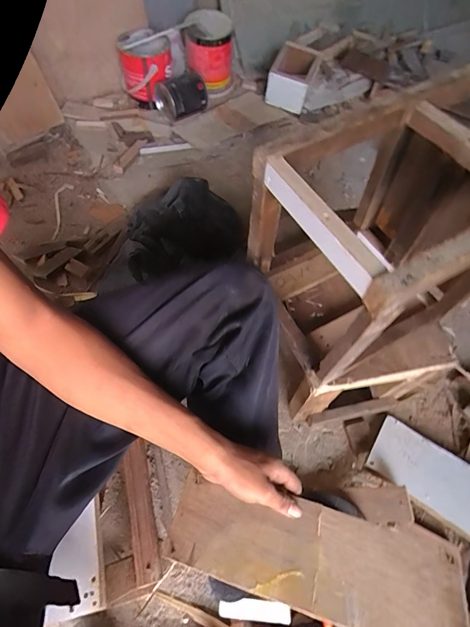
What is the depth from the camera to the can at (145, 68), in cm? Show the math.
Edge pixels: (144, 28), (144, 104)
Physical span across the line of sight: about 23.1 cm
Span in pixels = 104 - 28 = 76 px
Focal length: about 360 px
Depth = focal length * physical span / span in pixels = 360 * 23.1 / 76 = 109.4 cm
